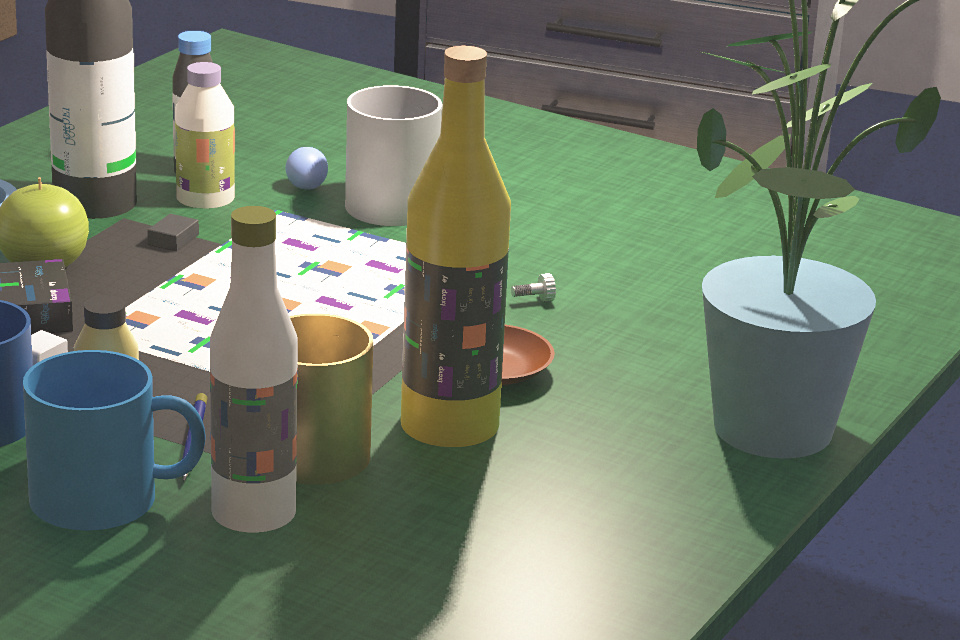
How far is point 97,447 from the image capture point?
1.584 m

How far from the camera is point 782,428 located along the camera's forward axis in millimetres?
1729

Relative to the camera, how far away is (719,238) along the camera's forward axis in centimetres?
210.2

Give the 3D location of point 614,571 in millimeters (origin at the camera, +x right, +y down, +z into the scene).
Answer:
(93, 174, 1595)

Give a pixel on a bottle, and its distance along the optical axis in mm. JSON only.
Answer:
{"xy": [204, 140], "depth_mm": 2083}

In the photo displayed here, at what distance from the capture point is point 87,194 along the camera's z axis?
81.52 inches

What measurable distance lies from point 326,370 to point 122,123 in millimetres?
512

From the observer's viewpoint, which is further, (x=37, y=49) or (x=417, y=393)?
(x=37, y=49)

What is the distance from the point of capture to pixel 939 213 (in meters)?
2.175

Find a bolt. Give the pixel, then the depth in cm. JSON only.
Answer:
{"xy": [539, 288], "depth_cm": 195.9}

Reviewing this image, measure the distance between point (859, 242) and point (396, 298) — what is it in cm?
44.6

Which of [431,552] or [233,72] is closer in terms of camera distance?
[431,552]

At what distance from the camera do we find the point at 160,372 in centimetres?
182.5

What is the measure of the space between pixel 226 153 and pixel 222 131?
0.076ft

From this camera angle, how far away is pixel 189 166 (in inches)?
82.55

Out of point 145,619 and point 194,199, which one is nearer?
point 145,619

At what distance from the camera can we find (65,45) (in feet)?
6.597

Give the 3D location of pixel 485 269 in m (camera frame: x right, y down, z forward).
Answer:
(0.004, -0.037, 1.679)

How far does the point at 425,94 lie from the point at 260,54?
1.371 ft
